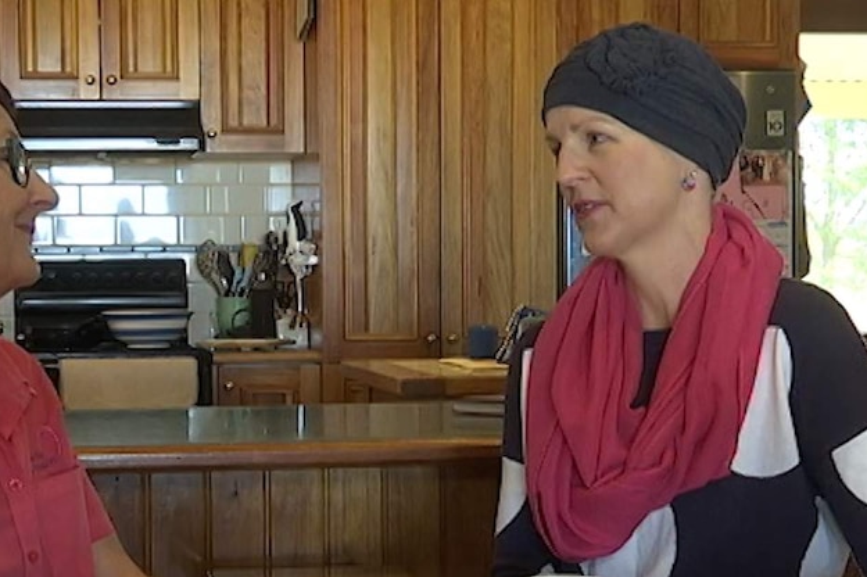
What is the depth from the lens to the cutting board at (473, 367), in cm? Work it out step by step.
Edge pixels: (438, 362), (508, 367)
Real size across the view: about 19.5 cm
Size in the image = sqrt((508 - 438)^2 + (367 - 362)^2) = 70 px
Focal length: about 1530 px
Distance = focal length * real size / size in the image = 1530 * 19.5 / 70 = 426.2 cm
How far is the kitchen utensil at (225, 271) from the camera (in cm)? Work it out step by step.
Edge pixels: (223, 248), (229, 295)
Real size across the view: about 17.6 cm
Size in the image = sqrt((229 - 223)^2 + (295 - 248)^2) = 47 px
Distance = focal length * real size / size in the image = 1530 * 17.6 / 47 = 572.9 cm
